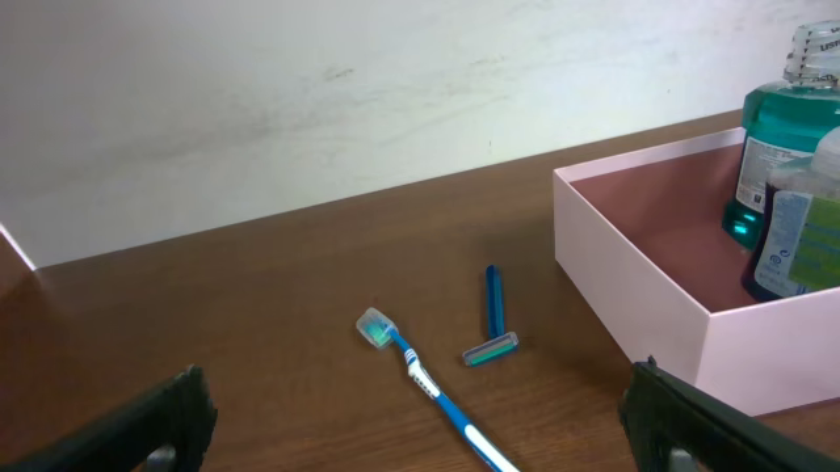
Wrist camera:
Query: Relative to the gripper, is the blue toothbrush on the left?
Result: yes
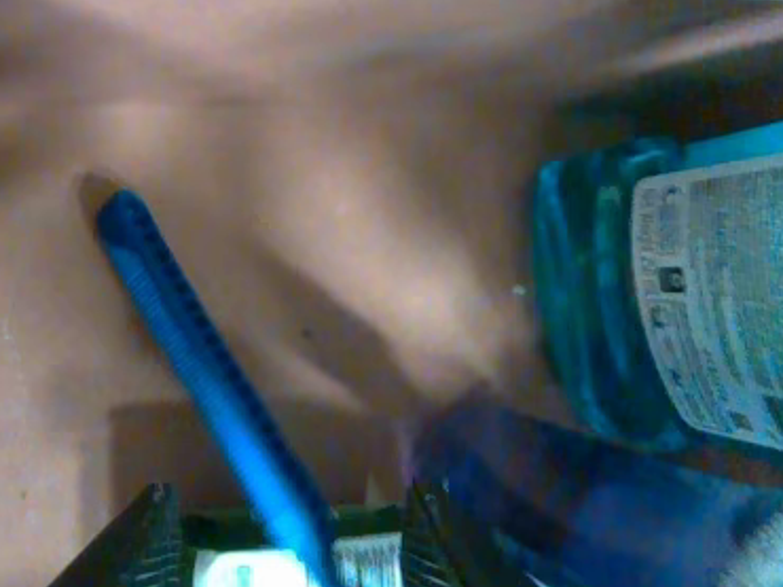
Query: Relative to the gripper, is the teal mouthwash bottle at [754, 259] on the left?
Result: no
